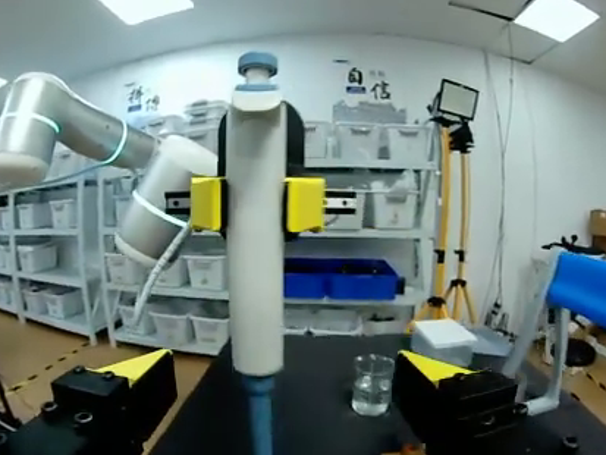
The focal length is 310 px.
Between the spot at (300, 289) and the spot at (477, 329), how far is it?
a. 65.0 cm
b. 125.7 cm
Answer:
b
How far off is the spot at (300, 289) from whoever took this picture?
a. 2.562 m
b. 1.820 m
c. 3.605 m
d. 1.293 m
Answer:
b
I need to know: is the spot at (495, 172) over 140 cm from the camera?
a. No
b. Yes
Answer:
b
